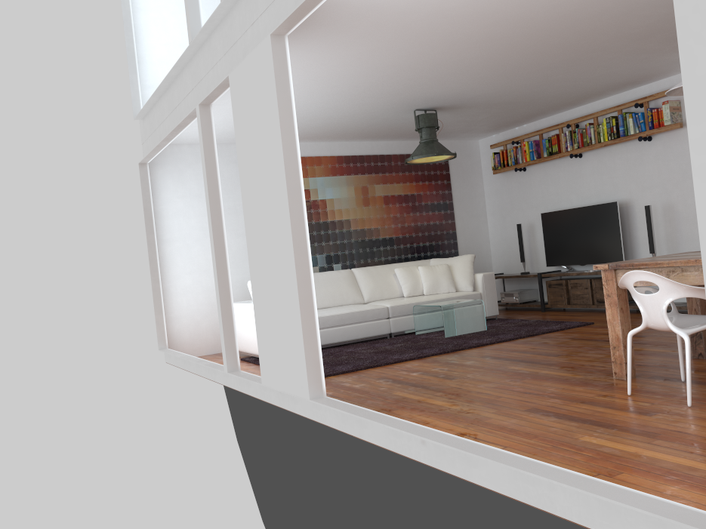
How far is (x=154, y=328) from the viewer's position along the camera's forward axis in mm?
8961

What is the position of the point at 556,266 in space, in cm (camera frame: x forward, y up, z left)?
(854, -2, -261)

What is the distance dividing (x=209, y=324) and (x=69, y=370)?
5.96 ft

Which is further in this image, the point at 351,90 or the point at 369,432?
the point at 351,90

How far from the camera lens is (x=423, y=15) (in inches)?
175

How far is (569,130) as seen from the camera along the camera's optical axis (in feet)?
26.8

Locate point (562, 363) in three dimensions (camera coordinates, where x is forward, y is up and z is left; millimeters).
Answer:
(4973, -735, -1554)

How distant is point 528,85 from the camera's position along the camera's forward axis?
22.3 feet

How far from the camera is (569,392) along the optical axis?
4034mm

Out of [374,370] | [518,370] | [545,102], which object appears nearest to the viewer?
[518,370]

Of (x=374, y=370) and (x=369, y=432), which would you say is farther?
(x=374, y=370)

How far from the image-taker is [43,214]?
27.4 ft

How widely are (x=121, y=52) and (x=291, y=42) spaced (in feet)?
16.2

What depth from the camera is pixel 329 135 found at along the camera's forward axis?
27.3ft

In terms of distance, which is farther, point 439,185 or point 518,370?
point 439,185

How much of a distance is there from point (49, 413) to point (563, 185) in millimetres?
6808

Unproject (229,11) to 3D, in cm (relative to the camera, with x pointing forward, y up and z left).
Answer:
(465, 176, 86)

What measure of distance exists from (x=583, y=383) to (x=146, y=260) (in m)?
6.56

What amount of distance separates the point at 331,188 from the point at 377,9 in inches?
180

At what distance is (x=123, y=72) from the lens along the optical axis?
883 cm

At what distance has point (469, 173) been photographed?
9.84 m

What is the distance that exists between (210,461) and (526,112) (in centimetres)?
587

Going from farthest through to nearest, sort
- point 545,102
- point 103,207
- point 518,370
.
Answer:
point 103,207 → point 545,102 → point 518,370
